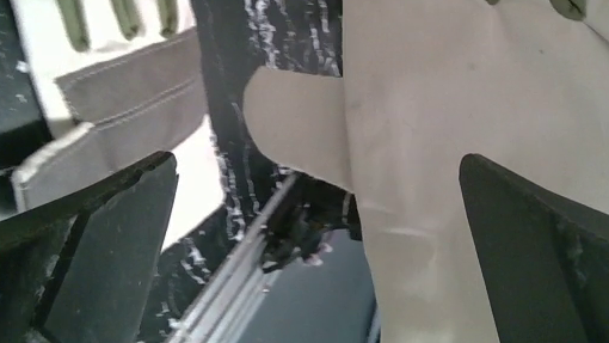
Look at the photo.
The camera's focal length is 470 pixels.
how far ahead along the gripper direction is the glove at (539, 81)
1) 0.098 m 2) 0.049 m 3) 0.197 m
2)
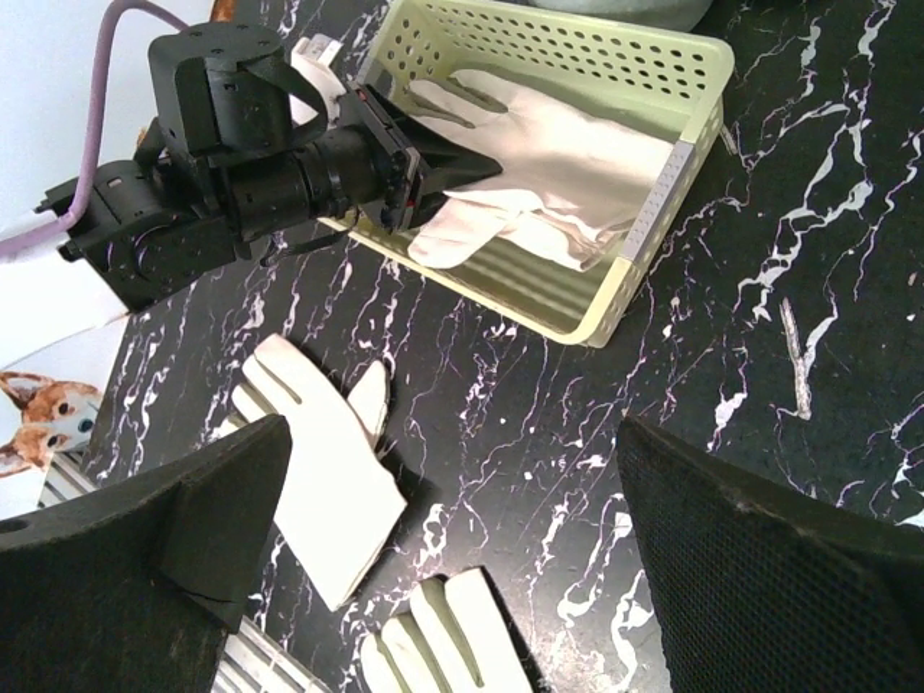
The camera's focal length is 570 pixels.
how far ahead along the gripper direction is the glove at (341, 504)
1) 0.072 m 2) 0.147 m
2)
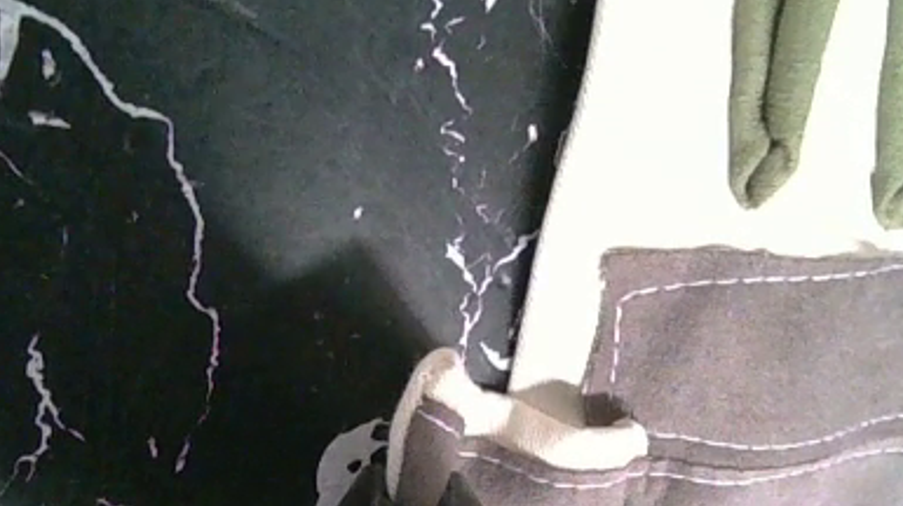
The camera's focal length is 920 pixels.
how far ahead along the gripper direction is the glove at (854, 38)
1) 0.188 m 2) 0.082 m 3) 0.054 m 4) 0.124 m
3)
